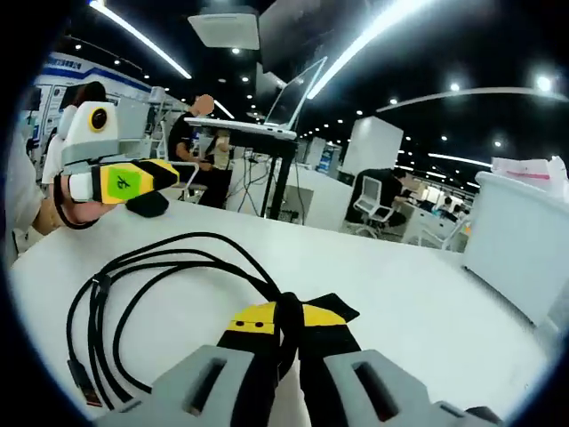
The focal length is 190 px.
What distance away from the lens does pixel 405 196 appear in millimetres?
2987

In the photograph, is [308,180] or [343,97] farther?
[343,97]

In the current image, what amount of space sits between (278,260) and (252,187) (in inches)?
62.25

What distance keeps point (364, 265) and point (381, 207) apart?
8.965 ft

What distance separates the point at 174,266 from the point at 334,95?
500.0cm

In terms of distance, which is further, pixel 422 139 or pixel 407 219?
pixel 422 139

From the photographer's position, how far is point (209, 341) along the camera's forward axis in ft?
0.33

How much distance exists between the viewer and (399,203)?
112.12 inches

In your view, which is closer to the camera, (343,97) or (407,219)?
(407,219)

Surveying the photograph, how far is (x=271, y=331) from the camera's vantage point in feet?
0.24

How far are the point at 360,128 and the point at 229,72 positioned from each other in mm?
3691

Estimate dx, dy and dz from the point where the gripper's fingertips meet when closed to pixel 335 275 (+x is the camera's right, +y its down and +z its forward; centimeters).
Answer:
(4.3, 2.6, 10.7)

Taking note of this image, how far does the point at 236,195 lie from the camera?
176.1 cm

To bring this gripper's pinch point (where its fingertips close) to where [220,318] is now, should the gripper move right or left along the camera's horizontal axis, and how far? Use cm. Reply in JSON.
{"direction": "left", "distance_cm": 7.0}

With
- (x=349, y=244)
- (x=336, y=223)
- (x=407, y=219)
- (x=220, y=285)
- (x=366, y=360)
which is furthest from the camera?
(x=407, y=219)

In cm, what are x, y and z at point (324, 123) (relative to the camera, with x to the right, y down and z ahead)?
(87.6, -268.6, 509.0)

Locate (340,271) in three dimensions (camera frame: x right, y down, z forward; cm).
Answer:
(6.3, 8.0, 24.6)

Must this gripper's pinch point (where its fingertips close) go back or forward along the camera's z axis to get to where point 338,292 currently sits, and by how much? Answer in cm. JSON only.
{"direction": "forward", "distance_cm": 7.1}

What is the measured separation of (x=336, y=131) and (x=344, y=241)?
5.50 metres

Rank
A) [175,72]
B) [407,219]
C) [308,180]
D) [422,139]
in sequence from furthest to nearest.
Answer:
[422,139] > [175,72] > [407,219] > [308,180]

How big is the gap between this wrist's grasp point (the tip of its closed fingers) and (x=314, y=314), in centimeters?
3.5

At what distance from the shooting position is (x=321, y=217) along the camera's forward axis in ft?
6.51

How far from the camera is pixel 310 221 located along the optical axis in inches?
77.63

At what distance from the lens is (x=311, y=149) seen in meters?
5.23

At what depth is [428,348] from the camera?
0.12 metres

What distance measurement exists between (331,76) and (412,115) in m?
2.26

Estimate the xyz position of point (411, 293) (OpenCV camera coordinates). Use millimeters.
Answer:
(172, 117, 220)
